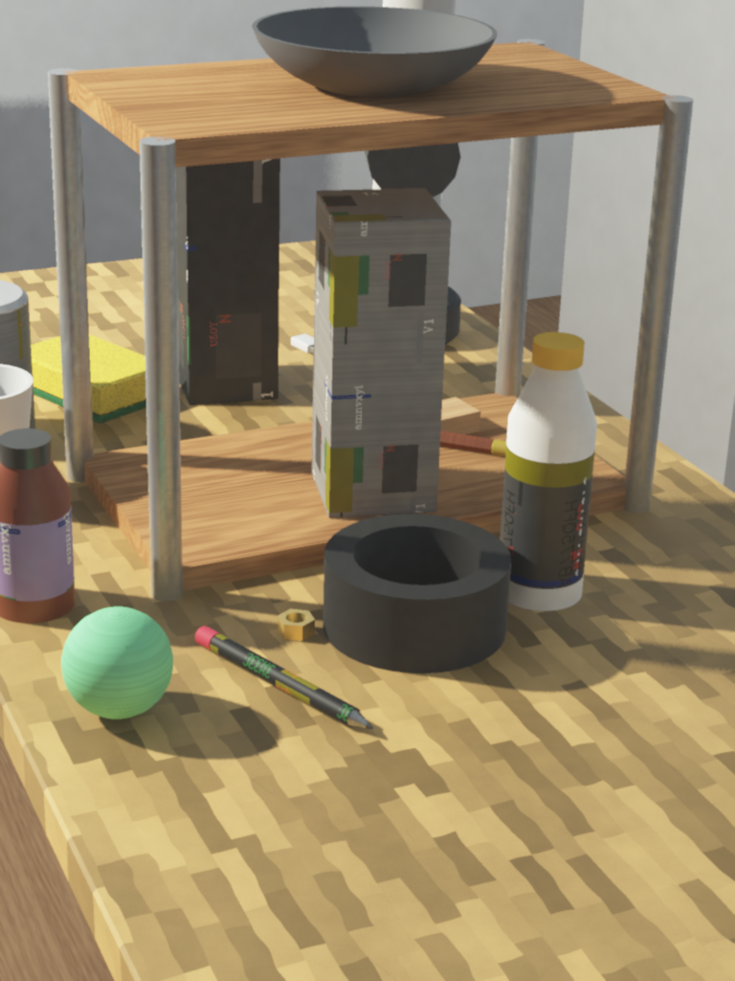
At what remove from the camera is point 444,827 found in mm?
889

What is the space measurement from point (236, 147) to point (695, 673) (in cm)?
39.7

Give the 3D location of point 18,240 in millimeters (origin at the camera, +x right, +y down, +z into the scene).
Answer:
(-732, -523, 3760)

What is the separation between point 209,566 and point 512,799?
11.03 inches

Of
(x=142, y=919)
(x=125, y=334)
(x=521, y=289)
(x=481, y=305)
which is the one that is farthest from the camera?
(x=481, y=305)

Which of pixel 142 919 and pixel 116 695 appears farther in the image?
pixel 116 695

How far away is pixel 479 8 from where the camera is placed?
4016 mm

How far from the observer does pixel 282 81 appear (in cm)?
112.3

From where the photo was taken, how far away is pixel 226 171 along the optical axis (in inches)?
51.29

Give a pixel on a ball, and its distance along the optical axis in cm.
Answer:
(117, 663), 93.5 cm

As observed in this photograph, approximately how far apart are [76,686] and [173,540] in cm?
15.4

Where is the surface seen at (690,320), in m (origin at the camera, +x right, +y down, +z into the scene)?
(0.551, -0.290, 3.056)

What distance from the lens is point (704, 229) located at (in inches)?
117.18

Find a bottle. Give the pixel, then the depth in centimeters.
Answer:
(549, 477), 105.6 centimeters

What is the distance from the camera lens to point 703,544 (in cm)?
118.2

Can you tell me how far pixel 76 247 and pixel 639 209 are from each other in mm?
2114

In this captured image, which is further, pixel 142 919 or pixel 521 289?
pixel 521 289

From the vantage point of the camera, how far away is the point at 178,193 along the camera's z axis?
4.385 ft

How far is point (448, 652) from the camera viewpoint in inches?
40.15
